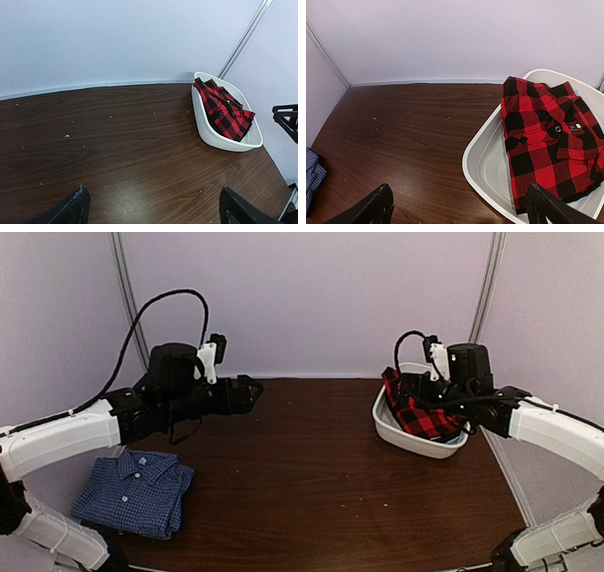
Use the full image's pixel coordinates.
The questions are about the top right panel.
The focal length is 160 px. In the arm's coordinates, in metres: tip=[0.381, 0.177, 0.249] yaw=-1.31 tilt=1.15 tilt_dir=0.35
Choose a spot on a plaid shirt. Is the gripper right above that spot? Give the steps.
Plaid shirt: at (543, 140)
Where the gripper would land: (485, 215)
Offset right in the image ≈ 0.128 m
Offset up in the image ≈ 0.113 m
Image right, in the arm's axes = (cos(yaw), sin(yaw)) = (cos(-1.31), sin(-1.31)) = (0.258, -0.966)
Image up, in the arm's axes = (-sin(yaw), cos(yaw)) = (0.966, 0.258)
Move = offset right · image right + offset up · image up = 0.128 · (0.258, -0.966) + 0.113 · (0.966, 0.258) = (0.142, -0.094) m
Goal = tip + move = (0.381, 0.177) + (0.142, -0.094) = (0.523, 0.083) m
Length of the move = √(0.142² + (-0.094)²) = 0.170 m
Lined up (within 0.02 m)? 0.170 ≥ 0.02, so no
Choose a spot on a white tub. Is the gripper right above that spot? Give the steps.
White tub: at (479, 154)
Where the gripper would land: (485, 215)
Offset right in the image ≈ 0.001 m
Offset up in the image ≈ 0.122 m
Image right, in the arm's axes = (cos(yaw), sin(yaw)) = (cos(-1.31), sin(-1.31)) = (0.258, -0.966)
Image up, in the arm's axes = (-sin(yaw), cos(yaw)) = (0.966, 0.258)
Move = offset right · image right + offset up · image up = 0.001 · (0.258, -0.966) + 0.122 · (0.966, 0.258) = (0.118, 0.031) m
Goal = tip + move = (0.381, 0.177) + (0.118, 0.031) = (0.499, 0.208) m
Length of the move = √(0.118² + 0.031²) = 0.122 m
Lined up (within 0.02 m)? 0.122 ≥ 0.02, so no
